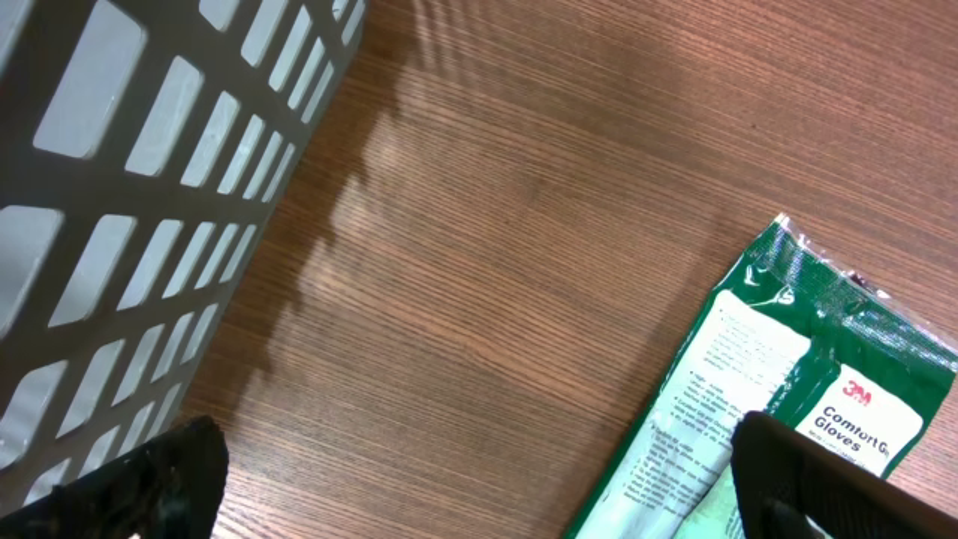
> From the camera's view, does the grey slatted basket at (168,92) sit left or right of the gripper? Format: JSON
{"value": "left"}
> Against the packet at (803,349), is the grey slatted basket at (168,92) positioned right or left in this shot? Format: JSON
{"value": "left"}
> Would the gripper's fingertips pass the grey slatted basket at (168,92) on a forward move of 30 mm? Format: JSON
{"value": false}
